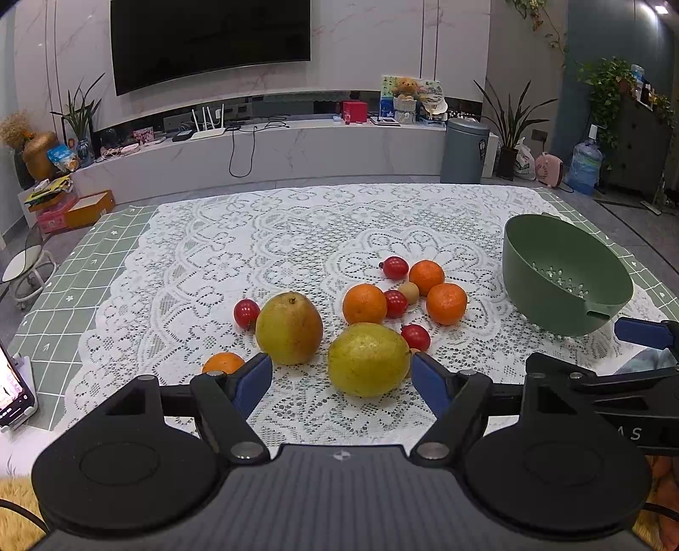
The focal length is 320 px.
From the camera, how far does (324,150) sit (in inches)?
66.61

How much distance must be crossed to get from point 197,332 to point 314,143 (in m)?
1.568

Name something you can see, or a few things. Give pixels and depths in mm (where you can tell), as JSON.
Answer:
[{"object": "white lace tablecloth", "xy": [296, 237]}, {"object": "empty green colander bowl", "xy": [564, 276], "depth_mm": 403}, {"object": "stand", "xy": [27, 374]}, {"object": "green grid mat", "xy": [85, 271], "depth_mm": 420}]

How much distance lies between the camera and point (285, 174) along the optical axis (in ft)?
5.722

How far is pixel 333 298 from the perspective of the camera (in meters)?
0.381

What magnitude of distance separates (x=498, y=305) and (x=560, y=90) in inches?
101.69

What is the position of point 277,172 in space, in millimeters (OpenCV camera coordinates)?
(-366, -640, 1729)

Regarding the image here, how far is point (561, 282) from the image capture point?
0.403 m

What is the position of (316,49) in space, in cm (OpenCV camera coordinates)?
(-14.7, -138.8, 150.3)

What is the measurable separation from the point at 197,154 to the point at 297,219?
141.8 centimetres

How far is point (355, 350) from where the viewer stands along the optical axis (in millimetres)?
248

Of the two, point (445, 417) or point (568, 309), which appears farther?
point (568, 309)

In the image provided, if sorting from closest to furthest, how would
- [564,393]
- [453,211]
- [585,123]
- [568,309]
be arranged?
1. [564,393]
2. [568,309]
3. [453,211]
4. [585,123]

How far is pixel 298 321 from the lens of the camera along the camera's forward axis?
0.271 metres

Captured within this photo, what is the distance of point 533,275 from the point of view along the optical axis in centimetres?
29.2

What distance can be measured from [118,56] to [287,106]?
120.0cm

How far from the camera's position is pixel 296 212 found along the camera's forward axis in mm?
553

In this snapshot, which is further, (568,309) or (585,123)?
(585,123)
